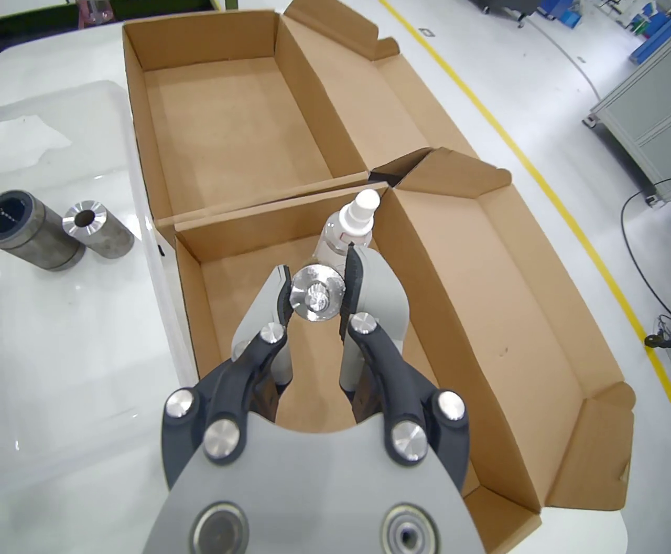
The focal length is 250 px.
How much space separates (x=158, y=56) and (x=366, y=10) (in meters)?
2.201

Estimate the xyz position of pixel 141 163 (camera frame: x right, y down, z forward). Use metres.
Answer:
(-0.161, -0.089, 0.207)

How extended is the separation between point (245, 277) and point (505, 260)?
345 millimetres

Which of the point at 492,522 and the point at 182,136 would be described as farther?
the point at 182,136

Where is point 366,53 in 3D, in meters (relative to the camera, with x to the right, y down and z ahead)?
(0.070, -0.404, 0.454)

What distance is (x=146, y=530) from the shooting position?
0.606ft

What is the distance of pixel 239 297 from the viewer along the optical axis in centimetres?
26.3

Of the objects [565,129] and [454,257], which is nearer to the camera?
[454,257]

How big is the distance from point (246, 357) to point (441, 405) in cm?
6.0

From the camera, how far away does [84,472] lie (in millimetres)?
191

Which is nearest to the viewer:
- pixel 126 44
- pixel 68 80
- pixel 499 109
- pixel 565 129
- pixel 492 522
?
pixel 492 522

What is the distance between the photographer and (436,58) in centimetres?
168.0

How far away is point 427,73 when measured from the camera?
61.71 inches

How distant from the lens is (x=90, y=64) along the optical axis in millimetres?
342

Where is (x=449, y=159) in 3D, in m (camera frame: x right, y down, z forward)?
(0.131, -0.118, 0.269)

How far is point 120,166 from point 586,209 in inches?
87.00

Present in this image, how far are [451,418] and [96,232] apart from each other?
293 millimetres

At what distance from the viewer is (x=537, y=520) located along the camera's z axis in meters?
0.179

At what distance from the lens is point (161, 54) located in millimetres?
338

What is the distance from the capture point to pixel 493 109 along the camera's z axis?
159.1cm

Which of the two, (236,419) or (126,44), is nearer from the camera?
(236,419)

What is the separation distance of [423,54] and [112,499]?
2385 mm

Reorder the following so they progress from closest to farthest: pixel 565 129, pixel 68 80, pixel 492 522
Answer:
pixel 492 522 → pixel 68 80 → pixel 565 129
